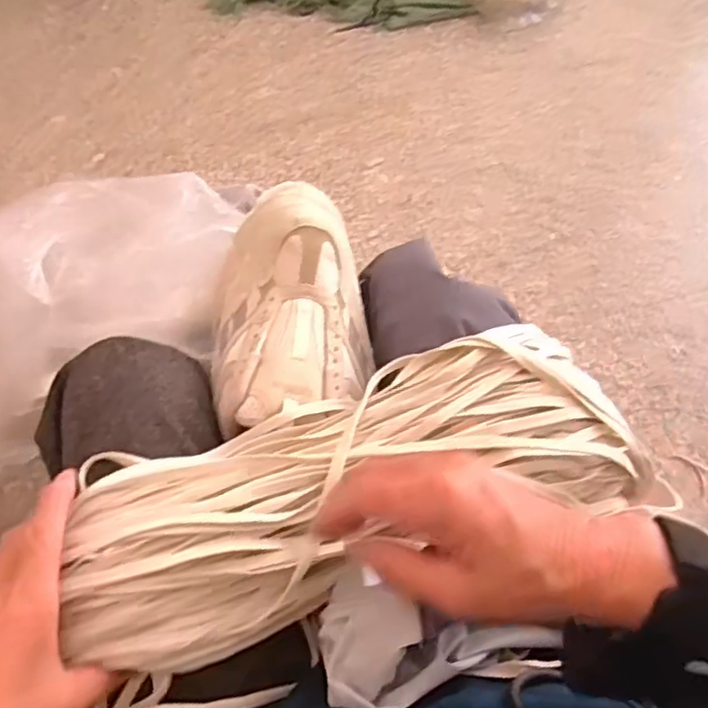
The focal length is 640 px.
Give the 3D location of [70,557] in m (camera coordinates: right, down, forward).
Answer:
(-0.162, 0.116, 0.364)

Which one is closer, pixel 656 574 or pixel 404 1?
pixel 656 574

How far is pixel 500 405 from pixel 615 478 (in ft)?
0.32

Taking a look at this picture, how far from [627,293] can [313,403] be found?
80.6 cm

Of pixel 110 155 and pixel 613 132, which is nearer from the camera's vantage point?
pixel 110 155

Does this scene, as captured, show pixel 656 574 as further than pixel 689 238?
No

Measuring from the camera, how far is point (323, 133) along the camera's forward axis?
1.23 meters

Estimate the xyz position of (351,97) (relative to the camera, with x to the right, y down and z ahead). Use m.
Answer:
(-0.006, -0.517, 1.283)

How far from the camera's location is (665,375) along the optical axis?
100.1 centimetres

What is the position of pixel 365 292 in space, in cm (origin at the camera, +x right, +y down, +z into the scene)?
(1.1, -5.7, 59.2)

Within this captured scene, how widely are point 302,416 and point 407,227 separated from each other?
0.74 m

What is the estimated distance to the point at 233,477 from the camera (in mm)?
398

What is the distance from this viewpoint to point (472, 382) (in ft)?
1.38

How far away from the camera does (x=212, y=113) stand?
48.92 inches

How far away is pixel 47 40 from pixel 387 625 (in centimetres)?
142.3

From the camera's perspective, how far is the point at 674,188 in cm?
121.6

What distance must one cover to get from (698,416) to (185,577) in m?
0.87

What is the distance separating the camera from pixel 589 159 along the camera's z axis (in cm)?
126.0

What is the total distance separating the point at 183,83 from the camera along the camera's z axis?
1279 mm

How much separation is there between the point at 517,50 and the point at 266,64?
0.55 m

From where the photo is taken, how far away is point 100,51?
131.1cm

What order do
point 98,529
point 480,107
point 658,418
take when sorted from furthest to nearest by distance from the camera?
point 480,107, point 658,418, point 98,529

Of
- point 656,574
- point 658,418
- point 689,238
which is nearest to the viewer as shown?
point 656,574
